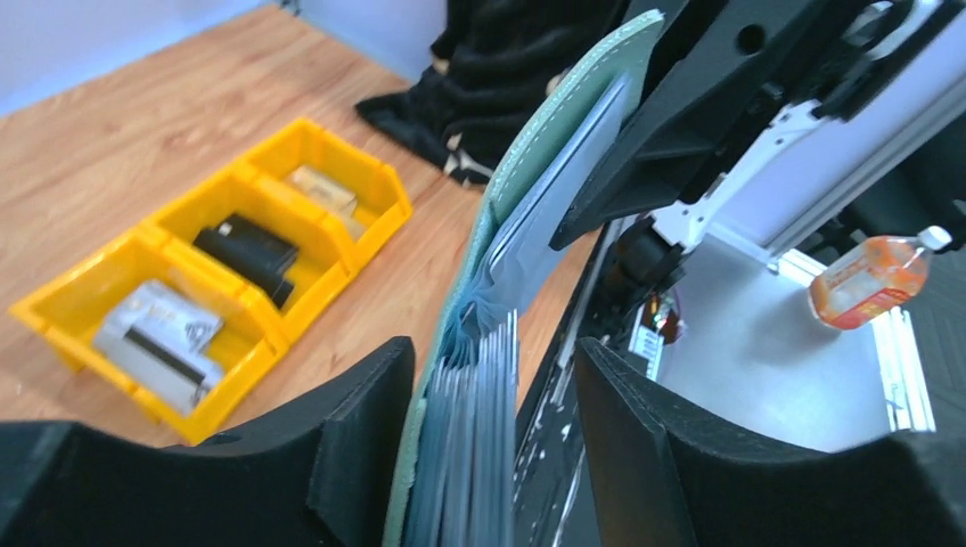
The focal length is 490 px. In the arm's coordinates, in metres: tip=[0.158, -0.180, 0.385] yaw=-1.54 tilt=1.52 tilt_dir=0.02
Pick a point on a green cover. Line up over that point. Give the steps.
Green cover: pixel (619, 56)
Where the gripper would land: (489, 339)
Offset right in the picture ≈ 0.006 m
Offset up in the picture ≈ 0.028 m
Picture right, in the arm's axes = (cos(yaw), sin(yaw)) = (cos(-1.54), sin(-1.54)) = (0.031, -1.000)
Picture up, in the arm's axes = (-sin(yaw), cos(yaw)) = (1.000, 0.031)
Move = offset right × picture right + offset up × picture up = 0.006 × (0.031, -1.000) + 0.028 × (1.000, 0.031) = (0.028, -0.005) m
Target = tip + move = (0.158, -0.180) + (0.028, -0.005) = (0.186, -0.185) m
Distance to move = √(0.028² + (-0.005)²) = 0.028 m
Lined up before moving (within 0.02 m)? 0.028 ≥ 0.02, so no
